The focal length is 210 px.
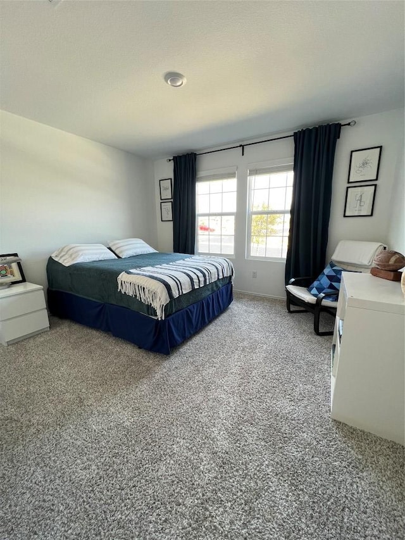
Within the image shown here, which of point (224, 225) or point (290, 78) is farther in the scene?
point (224, 225)

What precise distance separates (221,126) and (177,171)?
1.31 m

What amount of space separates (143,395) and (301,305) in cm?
204

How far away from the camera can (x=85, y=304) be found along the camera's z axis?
2.49 meters

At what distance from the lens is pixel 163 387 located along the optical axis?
1618 millimetres

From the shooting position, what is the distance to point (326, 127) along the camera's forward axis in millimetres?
2648

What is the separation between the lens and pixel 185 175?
3.83m

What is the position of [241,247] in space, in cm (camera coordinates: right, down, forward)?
(68, -39, 363)

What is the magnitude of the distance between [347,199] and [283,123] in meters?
1.29

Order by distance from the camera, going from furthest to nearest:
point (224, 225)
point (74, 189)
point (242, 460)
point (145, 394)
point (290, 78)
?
point (224, 225) > point (74, 189) > point (290, 78) > point (145, 394) > point (242, 460)

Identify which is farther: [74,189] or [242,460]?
[74,189]

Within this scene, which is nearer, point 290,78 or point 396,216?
point 290,78

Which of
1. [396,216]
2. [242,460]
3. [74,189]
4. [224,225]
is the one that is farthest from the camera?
[224,225]

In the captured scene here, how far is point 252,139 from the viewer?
10.6ft

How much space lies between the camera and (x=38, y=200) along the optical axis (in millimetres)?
2775

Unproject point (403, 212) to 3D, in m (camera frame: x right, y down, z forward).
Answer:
(1.94, -0.56, 2.01)

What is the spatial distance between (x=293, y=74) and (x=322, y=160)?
122 centimetres

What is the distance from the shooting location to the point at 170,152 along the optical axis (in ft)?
12.5

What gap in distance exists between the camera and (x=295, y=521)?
87cm

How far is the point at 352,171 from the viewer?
2652 mm

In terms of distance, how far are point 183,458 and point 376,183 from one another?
338 centimetres

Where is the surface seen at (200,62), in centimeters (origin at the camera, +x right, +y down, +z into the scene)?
(-2, -167, 168)

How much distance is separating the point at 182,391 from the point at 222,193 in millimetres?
3179
